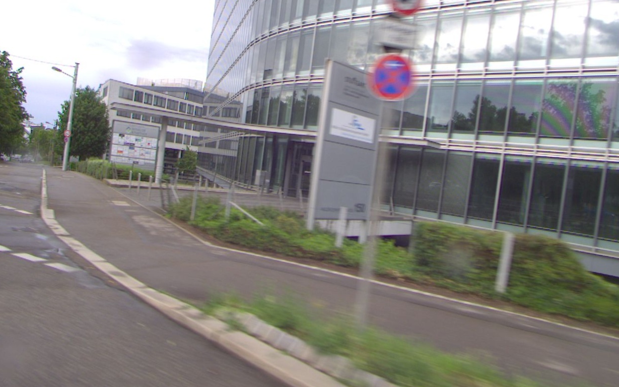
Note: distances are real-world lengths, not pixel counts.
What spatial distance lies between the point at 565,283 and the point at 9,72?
265ft

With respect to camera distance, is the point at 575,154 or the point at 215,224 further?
the point at 575,154

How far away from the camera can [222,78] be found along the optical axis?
59.4 m

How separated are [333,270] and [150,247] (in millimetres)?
3333

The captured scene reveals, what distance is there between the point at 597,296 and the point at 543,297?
90cm

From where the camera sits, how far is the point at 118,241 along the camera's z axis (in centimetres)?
931

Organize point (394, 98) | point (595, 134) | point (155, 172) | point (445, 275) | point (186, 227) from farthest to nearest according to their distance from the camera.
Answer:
point (155, 172) > point (595, 134) > point (186, 227) > point (445, 275) > point (394, 98)

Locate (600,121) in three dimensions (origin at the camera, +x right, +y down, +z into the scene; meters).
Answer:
(12.49, -2.97, 21.66)

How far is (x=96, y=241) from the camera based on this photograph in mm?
9263

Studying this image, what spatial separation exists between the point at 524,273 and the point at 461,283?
36.2 inches

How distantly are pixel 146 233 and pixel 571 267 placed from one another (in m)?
7.91

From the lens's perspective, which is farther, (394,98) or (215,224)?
(215,224)

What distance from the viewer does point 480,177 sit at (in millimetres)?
25509

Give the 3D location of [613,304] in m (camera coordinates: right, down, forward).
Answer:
(4.17, 1.46, 6.97)

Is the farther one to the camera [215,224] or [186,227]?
[186,227]

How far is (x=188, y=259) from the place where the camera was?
8.19m

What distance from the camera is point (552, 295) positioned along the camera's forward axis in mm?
7176

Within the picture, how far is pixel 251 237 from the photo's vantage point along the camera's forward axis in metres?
9.51

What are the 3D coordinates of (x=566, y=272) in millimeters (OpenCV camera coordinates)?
(3668, 1076, 7216)

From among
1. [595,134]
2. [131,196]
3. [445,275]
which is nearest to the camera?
[445,275]

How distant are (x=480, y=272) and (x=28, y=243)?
738 cm

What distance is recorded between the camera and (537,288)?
24.0ft

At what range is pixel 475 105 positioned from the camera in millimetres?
30617
